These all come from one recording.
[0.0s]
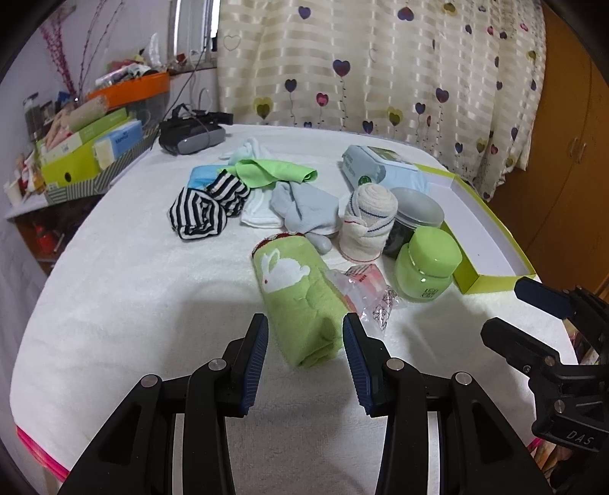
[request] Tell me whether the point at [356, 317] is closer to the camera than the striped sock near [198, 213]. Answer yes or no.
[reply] yes
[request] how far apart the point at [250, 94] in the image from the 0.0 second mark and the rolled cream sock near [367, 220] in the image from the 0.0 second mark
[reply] about 632 millimeters
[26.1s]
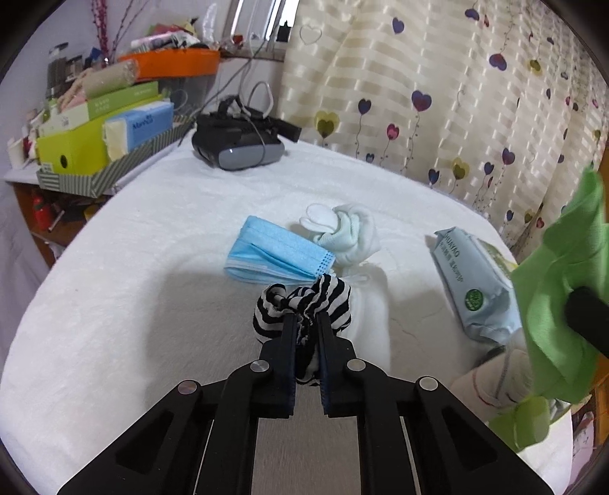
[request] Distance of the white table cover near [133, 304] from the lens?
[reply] about 145 millimeters
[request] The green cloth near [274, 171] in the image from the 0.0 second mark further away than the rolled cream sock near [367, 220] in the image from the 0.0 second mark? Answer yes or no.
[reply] yes
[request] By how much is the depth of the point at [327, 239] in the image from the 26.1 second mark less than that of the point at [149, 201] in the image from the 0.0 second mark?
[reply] 101 millimeters
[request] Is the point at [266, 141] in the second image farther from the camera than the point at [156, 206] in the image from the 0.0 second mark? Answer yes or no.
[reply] yes
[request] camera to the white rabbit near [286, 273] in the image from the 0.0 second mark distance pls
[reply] about 183 millimeters
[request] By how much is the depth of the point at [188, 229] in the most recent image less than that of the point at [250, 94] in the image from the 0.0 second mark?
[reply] 354 millimeters
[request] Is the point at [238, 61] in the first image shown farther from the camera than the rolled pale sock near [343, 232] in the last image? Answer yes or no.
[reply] yes
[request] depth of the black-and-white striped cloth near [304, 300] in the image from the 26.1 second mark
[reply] about 118 millimeters
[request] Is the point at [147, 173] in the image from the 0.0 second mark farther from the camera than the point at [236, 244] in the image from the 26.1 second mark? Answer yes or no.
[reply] yes
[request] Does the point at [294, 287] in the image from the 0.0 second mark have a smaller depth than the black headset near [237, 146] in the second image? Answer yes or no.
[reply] yes
